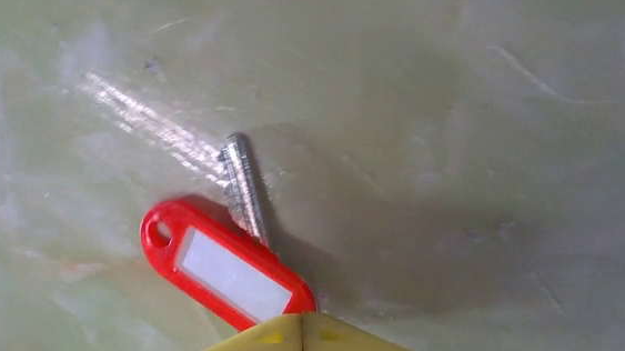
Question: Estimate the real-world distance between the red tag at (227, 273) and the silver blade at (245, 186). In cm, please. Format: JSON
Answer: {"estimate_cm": 2.2}

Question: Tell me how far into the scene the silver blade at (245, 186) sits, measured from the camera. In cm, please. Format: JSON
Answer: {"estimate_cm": 10.3}

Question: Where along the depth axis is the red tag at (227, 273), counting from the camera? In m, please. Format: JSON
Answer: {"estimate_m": 0.105}

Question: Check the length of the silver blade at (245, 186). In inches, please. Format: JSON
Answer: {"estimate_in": 1.0}

